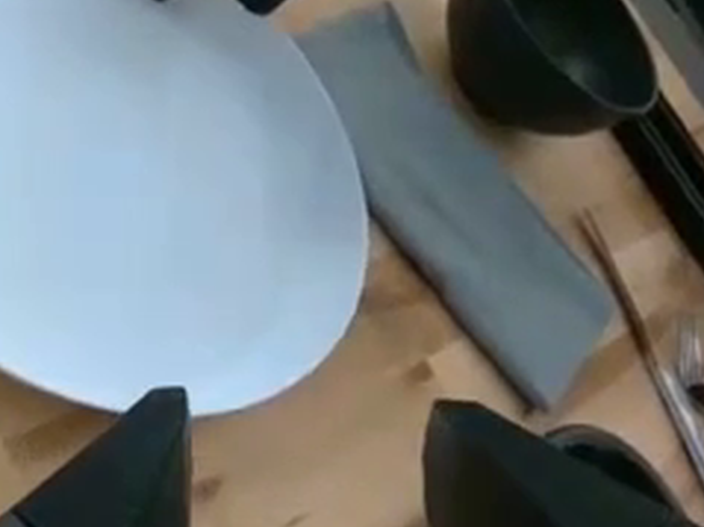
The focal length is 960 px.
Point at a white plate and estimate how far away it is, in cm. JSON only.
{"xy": [75, 139], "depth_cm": 41.4}
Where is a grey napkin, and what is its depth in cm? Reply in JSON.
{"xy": [525, 298], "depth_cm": 53.0}
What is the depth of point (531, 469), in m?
0.083
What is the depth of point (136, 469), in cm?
8.3
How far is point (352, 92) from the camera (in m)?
0.534
